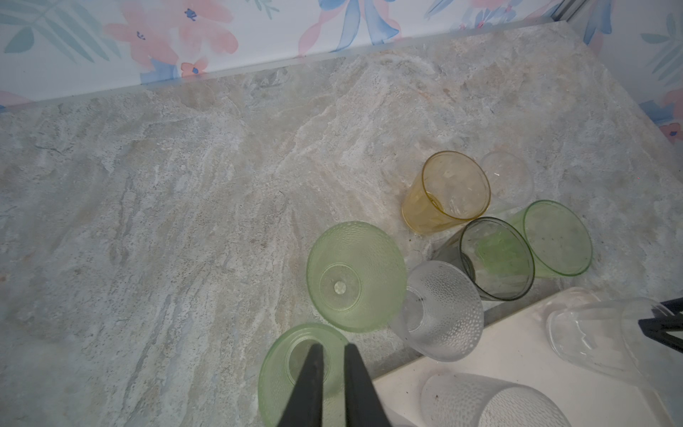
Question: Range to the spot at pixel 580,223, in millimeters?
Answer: 248 mm

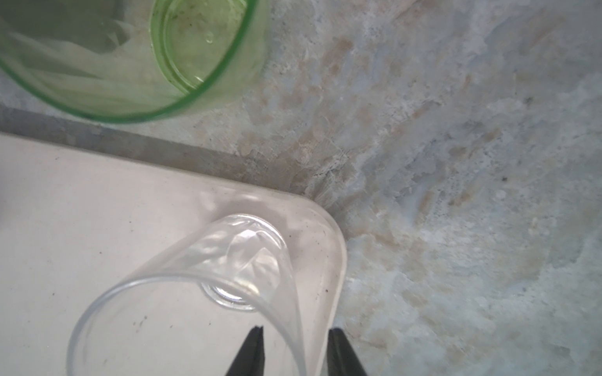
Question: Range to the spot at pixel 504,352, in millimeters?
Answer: 169 mm

